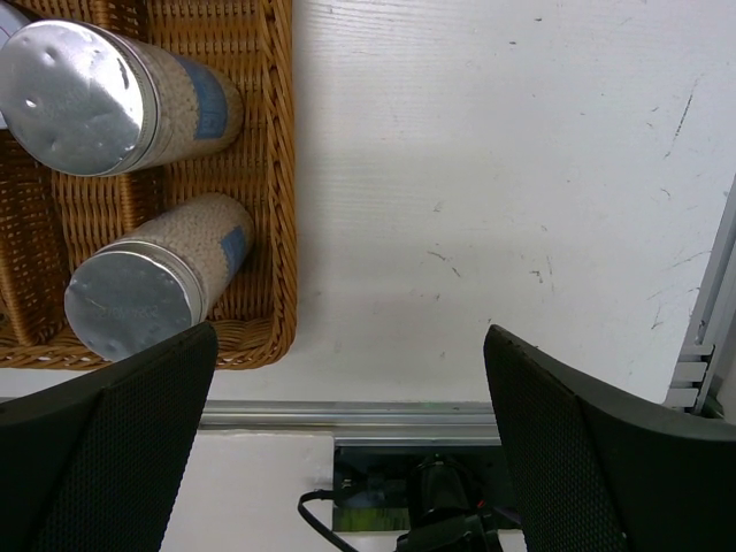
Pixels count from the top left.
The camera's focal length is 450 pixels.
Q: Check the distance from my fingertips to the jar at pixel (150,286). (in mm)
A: 103 millimeters
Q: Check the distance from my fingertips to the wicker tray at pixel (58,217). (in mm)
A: 299 millimeters
